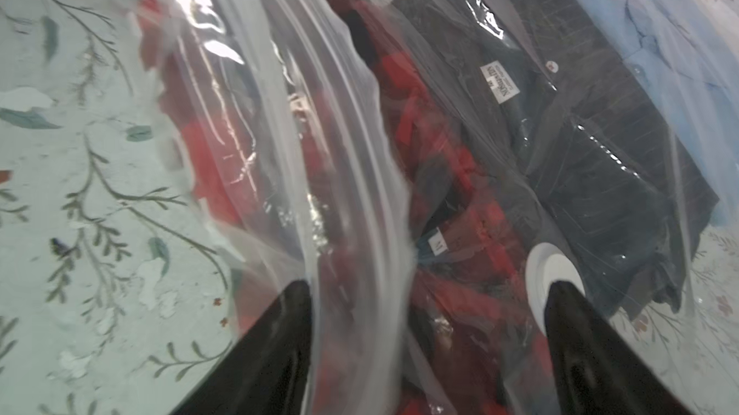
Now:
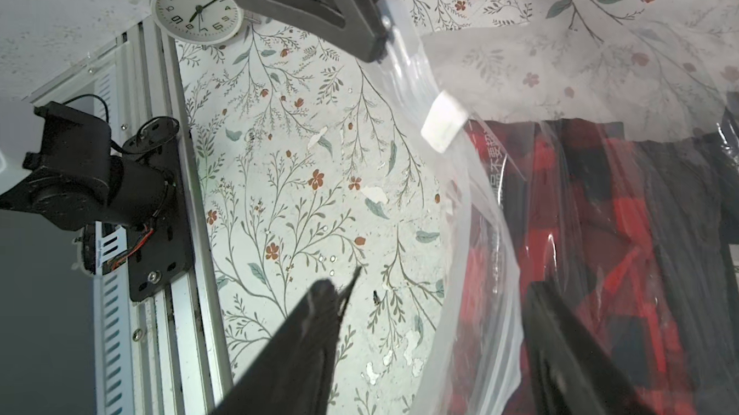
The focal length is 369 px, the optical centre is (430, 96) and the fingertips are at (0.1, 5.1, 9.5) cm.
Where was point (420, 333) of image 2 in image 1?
[164, 258]
